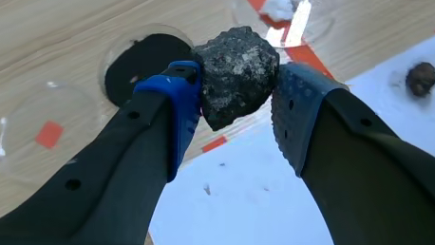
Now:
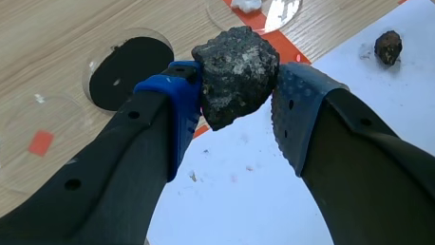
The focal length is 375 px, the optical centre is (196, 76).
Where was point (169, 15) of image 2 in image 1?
[194, 14]
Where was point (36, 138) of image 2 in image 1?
[45, 128]
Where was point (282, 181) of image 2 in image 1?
[299, 206]
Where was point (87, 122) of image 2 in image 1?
[101, 118]
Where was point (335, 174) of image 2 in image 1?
on the gripper
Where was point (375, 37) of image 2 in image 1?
[408, 66]
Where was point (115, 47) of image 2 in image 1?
[134, 42]
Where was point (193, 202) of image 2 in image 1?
[205, 217]
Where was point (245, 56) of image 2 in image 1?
moved
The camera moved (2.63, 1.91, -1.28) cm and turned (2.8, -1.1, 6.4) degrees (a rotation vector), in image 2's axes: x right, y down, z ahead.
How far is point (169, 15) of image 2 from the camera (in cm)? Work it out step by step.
Same point in image 1: (194, 14)
Lens distortion: small
With the camera's turn undone = (194, 14) rotated by (-2.8, 1.1, -6.4) degrees = (195, 33)
Disparity in x = 195 - 169 = 26 px
Pixels from centre = 195 - 196 = -1 px
Depth = (focal length * move right - pixels from centre * move ahead) / disparity = (375 * 2.63 - (-1) * (-1.28)) / 26 = (986.25 - 1.28) / 26 = 984.97 / 26 = 37.9 cm
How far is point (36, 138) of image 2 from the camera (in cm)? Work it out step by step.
Same point in image 1: (45, 128)
Lens distortion: small
With the camera's turn undone = (45, 128) rotated by (-2.8, 1.1, -6.4) degrees = (60, 163)
Disparity in y = 163 - 138 = 25 px
Pixels from centre = 163 - 76 = 87 px
Depth = (focal length * move down - pixels from centre * move ahead) / disparity = (375 * 1.91 - 87 * (-1.28)) / 25 = (716.25 - (-111.36)) / 25 = 827.61 / 25 = 33.1 cm
